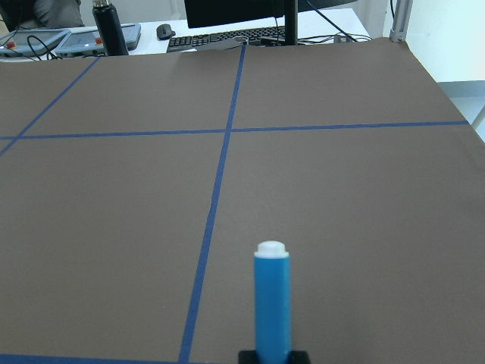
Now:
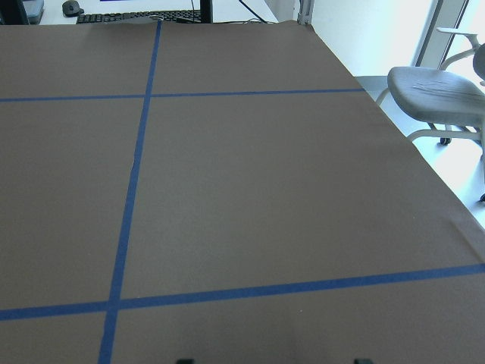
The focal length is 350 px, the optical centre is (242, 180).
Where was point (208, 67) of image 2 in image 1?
[289, 97]
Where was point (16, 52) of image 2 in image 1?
[113, 85]
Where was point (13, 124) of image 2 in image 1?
[106, 161]
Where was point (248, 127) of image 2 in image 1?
[329, 168]
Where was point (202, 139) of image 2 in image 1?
[280, 181]
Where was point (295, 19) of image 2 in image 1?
[387, 35]
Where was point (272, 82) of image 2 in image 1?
[358, 113]
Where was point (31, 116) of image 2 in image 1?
[121, 152]
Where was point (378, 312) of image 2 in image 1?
out of view
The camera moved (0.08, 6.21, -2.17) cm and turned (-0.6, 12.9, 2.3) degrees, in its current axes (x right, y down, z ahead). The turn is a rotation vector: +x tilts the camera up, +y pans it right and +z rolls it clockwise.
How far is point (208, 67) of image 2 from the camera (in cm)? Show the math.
In image 1: (289, 97)
Lens distortion: small
Without the rotation = (289, 97) rotated by (0.6, -12.9, -2.3) degrees = (206, 93)
Parallax in y = 93 - 67 = 26 px
Pixels from centre = 93 - 180 = -87 px
Depth = (focal length * move down - pixels from centre * move ahead) / parallax = (350 * 6.21 - (-87) * (-2.17)) / 26 = (2173.5 - 188.79) / 26 = 1984.71 / 26 = 76.3 cm
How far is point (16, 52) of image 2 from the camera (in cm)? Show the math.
In image 1: (113, 85)
Lens distortion: small
Without the rotation = (113, 85) rotated by (0.6, -12.9, -2.3) degrees = (8, 77)
Parallax in y = 77 - 52 = 25 px
Pixels from centre = 77 - 180 = -103 px
Depth = (focal length * move down - pixels from centre * move ahead) / parallax = (350 * 6.21 - (-103) * (-2.17)) / 25 = (2173.5 - 223.51) / 25 = 1949.99 / 25 = 78.0 cm
